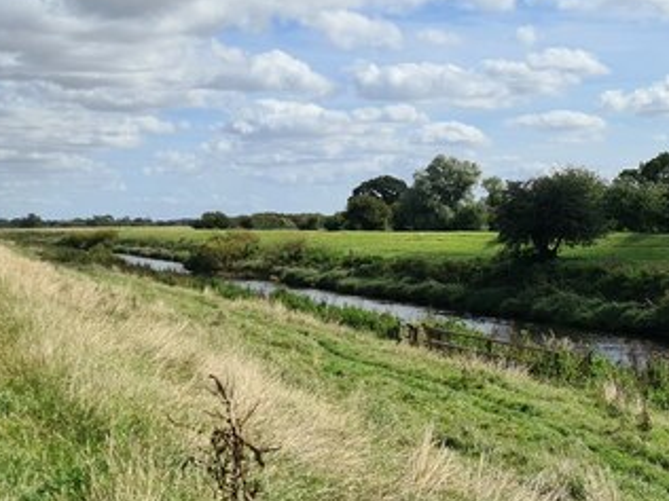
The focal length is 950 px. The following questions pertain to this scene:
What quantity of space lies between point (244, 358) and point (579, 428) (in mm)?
6183

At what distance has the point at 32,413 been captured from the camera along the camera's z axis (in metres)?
9.69

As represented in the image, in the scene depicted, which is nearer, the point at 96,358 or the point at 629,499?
the point at 629,499

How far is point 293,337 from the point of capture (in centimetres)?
2498

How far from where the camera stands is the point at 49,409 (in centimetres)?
970

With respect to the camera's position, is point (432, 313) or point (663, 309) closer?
point (663, 309)

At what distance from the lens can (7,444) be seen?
8.39 meters

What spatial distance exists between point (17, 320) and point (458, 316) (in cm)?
2751

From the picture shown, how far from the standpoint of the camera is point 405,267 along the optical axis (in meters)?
54.6

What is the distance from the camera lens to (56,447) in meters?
8.33

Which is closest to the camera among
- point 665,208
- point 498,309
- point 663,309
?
point 663,309

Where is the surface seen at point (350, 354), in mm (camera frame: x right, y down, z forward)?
(405, 2465, 22427)

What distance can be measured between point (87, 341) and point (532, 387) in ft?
28.3

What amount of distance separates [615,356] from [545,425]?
14.9 m

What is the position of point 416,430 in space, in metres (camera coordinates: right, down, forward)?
(1.14, 2.50, 13.04)

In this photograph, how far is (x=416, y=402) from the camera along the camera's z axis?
53.2 feet

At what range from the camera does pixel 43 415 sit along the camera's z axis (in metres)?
9.52

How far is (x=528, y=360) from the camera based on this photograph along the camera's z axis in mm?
22320

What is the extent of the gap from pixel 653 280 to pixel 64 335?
28569 mm

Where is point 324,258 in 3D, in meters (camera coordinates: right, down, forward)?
(-0.56, 0.62, 66.13)

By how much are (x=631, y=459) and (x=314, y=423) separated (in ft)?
16.4

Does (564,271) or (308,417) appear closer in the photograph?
(308,417)

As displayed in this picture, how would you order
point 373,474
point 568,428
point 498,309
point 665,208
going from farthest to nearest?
point 665,208, point 498,309, point 568,428, point 373,474
